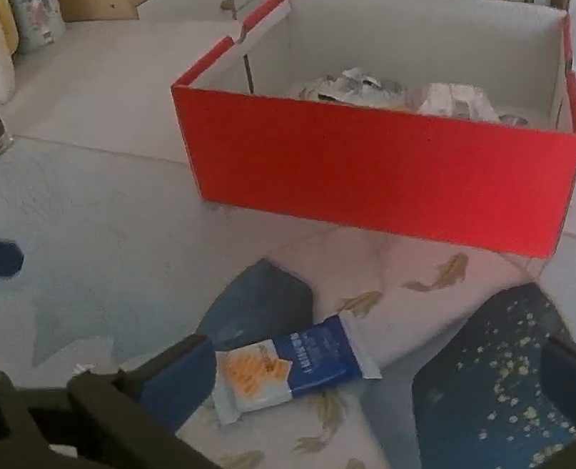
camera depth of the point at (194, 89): 14 inches.
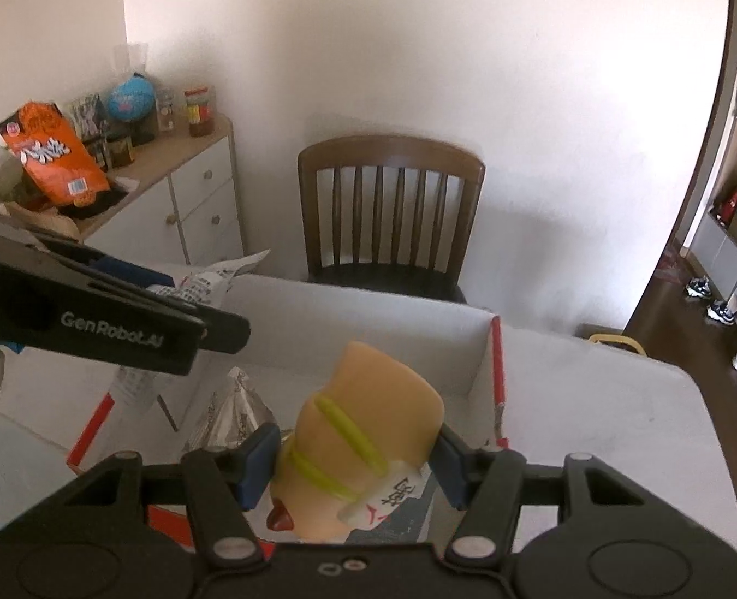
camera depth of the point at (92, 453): 8 inches.
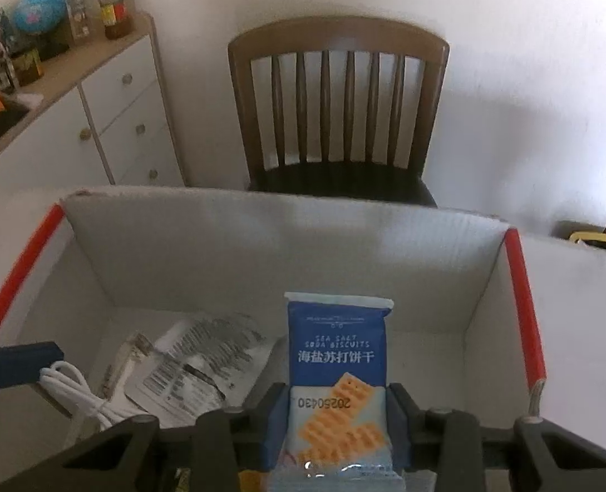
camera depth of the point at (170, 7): 33 inches.
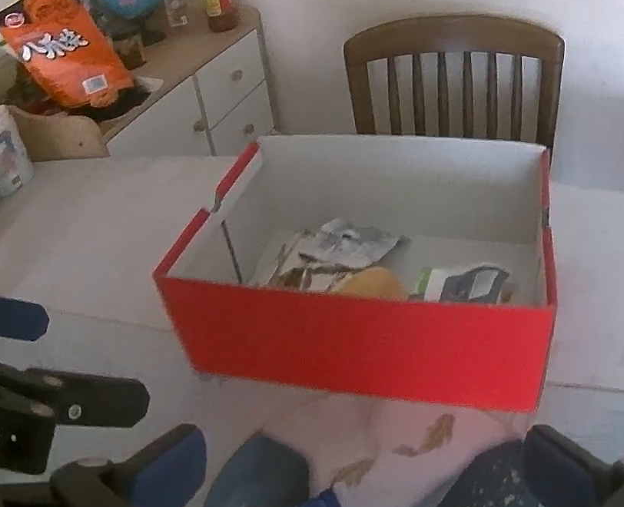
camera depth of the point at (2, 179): 31 inches.
